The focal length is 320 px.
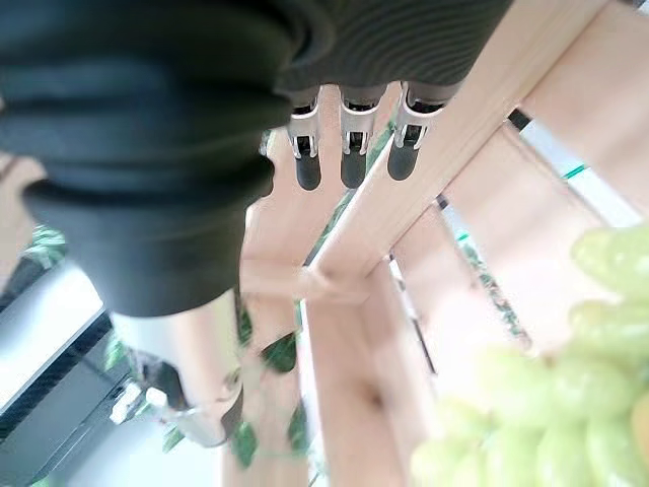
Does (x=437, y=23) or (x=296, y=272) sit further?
(x=296, y=272)

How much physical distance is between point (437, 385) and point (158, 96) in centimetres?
28.4

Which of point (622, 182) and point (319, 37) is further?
point (622, 182)

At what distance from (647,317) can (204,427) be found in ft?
0.472

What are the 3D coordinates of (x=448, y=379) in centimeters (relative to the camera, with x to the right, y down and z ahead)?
(11.1, 9.6, 25.5)

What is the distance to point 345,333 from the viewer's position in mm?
347

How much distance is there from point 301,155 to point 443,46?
0.107m

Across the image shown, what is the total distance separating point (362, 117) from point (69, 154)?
0.124m

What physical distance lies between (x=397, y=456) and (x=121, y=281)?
30.4 centimetres

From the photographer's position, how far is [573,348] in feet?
0.414

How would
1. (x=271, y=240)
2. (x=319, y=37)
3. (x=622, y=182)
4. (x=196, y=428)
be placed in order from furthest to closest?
1. (x=271, y=240)
2. (x=622, y=182)
3. (x=196, y=428)
4. (x=319, y=37)

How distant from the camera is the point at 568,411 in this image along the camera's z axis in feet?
0.375

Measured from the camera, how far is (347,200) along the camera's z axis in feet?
0.972

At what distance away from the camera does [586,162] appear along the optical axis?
183mm

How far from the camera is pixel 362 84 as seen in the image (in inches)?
3.35

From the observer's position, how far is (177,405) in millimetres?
80

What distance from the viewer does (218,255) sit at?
2.51 inches

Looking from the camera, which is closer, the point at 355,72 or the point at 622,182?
the point at 355,72

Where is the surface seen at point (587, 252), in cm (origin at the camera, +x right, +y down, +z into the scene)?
(11.5, -0.3, 13.2)

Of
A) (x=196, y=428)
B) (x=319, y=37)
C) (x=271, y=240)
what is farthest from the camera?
(x=271, y=240)

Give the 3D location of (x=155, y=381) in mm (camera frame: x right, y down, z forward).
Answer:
(-36, 29, 76)

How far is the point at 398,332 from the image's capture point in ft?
1.048
